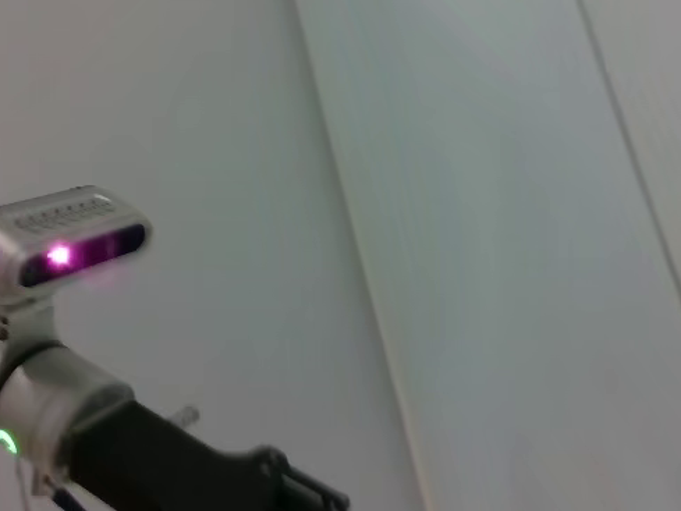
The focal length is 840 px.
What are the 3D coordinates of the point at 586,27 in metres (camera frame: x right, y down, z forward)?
(0.206, -0.191, 0.703)

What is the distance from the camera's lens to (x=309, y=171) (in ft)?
3.043

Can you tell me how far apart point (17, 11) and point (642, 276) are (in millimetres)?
621

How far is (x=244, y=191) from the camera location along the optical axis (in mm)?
887

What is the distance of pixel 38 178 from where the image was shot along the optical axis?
794 millimetres

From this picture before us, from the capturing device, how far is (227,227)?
2.863 feet

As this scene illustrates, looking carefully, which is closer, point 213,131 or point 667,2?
point 667,2

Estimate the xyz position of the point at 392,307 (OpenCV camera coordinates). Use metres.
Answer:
(0.055, 0.055, 0.894)

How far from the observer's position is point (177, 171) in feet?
2.808

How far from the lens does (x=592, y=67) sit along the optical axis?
2.306 ft

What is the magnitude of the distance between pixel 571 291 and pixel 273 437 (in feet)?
1.092

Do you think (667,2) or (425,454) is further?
(425,454)

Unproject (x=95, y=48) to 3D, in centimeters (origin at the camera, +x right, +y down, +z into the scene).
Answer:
(-24.2, -20.6, 83.5)

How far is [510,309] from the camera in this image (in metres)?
0.785

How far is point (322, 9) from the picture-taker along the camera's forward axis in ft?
2.912

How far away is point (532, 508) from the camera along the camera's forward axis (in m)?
0.797

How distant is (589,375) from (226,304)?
1.184ft

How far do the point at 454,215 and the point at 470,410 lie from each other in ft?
0.637

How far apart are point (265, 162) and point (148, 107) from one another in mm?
134

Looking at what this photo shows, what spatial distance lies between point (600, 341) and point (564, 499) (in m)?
0.152
